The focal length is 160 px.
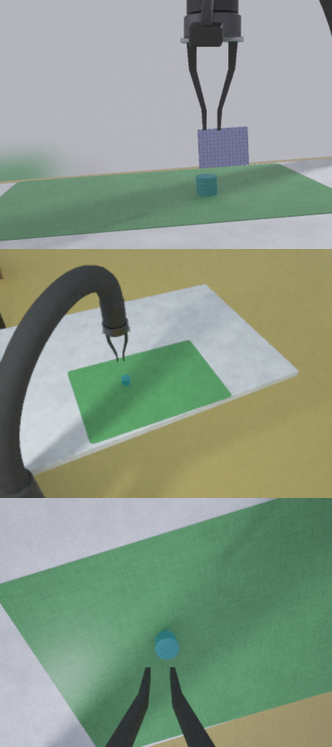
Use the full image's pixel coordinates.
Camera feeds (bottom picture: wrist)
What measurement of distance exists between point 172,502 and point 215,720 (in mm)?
346

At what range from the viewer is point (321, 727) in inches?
62.57

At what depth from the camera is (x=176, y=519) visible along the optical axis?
0.180 meters

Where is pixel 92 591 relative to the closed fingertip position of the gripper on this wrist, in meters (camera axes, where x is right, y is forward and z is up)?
(-0.088, 0.066, 0.081)

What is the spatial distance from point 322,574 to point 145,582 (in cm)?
24.4

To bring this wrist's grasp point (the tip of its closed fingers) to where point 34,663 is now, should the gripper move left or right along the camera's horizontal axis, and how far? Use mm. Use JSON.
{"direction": "left", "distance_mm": 183}

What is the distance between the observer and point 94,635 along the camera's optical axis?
21.6cm

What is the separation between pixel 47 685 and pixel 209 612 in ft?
0.869

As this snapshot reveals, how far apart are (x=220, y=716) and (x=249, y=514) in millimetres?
317

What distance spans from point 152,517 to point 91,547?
0.079 m

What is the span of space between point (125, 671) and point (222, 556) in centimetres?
21.1

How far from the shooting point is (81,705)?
0.252 m

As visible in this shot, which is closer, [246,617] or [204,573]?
[204,573]

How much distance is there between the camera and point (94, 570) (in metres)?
0.189

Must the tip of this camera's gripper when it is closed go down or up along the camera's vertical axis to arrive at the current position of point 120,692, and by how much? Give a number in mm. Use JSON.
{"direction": "down", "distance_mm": 69}

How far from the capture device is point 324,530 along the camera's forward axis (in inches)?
7.74

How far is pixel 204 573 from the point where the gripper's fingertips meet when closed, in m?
0.138

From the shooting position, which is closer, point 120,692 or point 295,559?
point 295,559

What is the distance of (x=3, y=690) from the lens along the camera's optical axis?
232mm

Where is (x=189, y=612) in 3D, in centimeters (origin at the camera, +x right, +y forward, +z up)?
(3.2, 21.6, 1.5)

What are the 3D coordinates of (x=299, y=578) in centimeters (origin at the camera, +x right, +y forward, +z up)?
(18.3, 21.4, 6.1)

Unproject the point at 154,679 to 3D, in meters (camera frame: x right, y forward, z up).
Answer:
(-0.019, 0.247, -0.090)

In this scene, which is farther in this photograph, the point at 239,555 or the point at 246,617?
the point at 246,617

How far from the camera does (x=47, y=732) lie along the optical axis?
0.265 meters

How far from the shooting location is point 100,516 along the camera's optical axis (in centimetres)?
17.3
